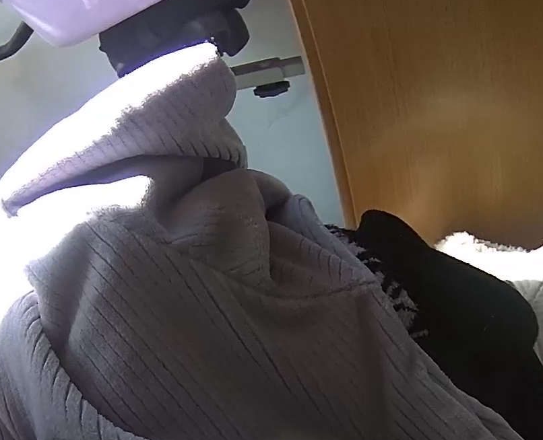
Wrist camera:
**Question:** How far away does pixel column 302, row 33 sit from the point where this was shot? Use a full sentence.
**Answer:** The distance from the camera to pixel column 302, row 33 is 40.4 cm.

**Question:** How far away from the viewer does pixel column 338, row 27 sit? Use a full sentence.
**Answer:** The camera is separated from pixel column 338, row 27 by 39.8 cm.

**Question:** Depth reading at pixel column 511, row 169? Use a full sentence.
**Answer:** From the lens, pixel column 511, row 169 is about 46.3 cm away.

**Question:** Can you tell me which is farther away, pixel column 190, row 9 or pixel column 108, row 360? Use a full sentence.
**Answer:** For pixel column 190, row 9 versus pixel column 108, row 360, the deeper object is pixel column 190, row 9.

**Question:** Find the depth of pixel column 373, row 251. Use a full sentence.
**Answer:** The estimated depth of pixel column 373, row 251 from the camera is 21.8 cm.

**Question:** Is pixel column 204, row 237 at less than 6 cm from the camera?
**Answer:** nope

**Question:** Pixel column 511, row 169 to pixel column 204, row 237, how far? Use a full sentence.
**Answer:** The real-world distance between pixel column 511, row 169 and pixel column 204, row 237 is approximately 41.1 cm.

